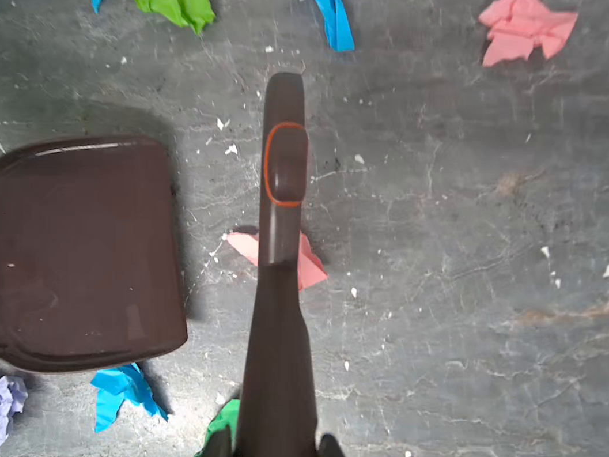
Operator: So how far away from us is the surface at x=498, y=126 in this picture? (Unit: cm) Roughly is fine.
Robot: 33 centimetres
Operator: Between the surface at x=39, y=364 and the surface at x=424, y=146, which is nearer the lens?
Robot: The surface at x=39, y=364
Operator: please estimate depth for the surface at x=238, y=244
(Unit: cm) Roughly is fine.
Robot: 33 centimetres
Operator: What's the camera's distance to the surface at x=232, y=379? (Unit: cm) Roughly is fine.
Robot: 33 centimetres
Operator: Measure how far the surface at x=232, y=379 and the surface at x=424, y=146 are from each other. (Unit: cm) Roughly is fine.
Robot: 24 centimetres
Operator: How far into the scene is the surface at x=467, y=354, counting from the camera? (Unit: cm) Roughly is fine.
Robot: 32 centimetres
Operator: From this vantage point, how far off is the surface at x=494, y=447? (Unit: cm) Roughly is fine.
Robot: 31 centimetres
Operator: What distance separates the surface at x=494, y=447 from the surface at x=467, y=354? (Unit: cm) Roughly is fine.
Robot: 7 centimetres
